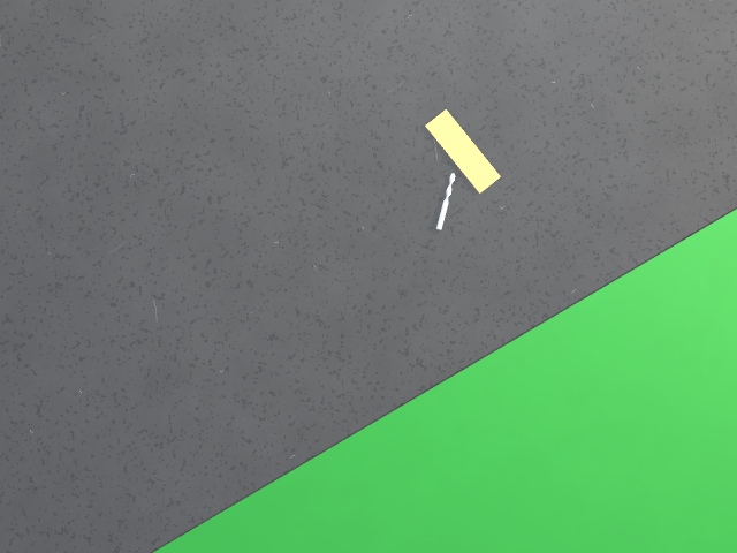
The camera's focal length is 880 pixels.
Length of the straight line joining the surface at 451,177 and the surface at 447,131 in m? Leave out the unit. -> 0.047
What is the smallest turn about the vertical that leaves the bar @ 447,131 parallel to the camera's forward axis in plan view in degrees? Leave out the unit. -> 38
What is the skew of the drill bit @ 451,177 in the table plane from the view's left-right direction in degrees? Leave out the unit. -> 75
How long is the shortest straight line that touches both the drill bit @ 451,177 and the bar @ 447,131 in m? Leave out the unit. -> 0.007
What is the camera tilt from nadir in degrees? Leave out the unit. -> 4
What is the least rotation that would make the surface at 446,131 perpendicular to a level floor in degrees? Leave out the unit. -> 90
